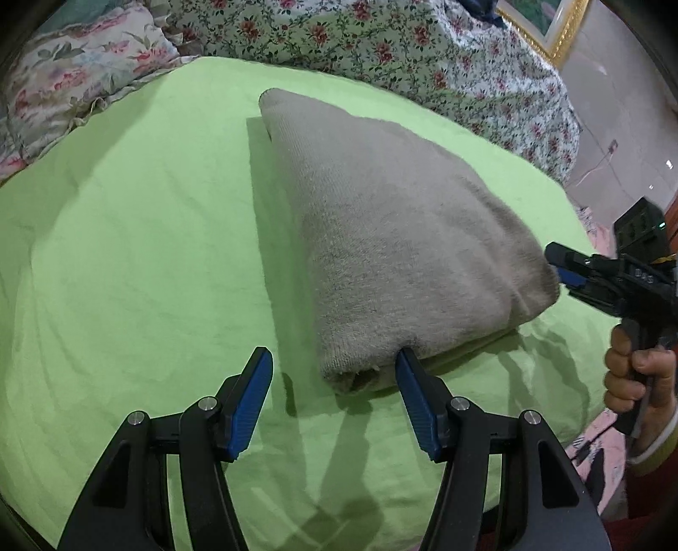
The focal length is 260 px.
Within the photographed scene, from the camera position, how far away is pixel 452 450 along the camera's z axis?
0.058m

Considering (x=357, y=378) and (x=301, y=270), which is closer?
(x=357, y=378)

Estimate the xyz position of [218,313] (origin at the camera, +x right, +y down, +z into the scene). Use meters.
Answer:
(-0.070, 0.019, 0.144)

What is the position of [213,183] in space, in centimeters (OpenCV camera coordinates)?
(-10.9, -8.7, 20.4)

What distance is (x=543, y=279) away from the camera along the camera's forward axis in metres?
0.169

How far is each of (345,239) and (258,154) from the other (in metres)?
0.177

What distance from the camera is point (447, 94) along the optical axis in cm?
51.9

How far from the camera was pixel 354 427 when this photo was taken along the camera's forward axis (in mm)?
130

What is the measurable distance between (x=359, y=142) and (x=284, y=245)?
10.4 cm

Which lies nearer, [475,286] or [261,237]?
[475,286]

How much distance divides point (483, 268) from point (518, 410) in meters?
0.128

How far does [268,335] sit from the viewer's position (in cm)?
14.7

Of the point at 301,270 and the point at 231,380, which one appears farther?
the point at 301,270

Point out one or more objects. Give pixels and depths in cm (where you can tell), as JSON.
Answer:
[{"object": "lime-green sheet", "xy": [126, 254], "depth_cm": 14.2}, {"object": "folded beige garment", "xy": [381, 237], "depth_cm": 13.9}, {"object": "floral quilt", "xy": [381, 38]}]

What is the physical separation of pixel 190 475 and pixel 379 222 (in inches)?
5.57

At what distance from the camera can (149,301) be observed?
132mm

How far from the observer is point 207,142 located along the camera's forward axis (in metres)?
0.234

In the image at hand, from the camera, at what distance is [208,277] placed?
0.155 meters
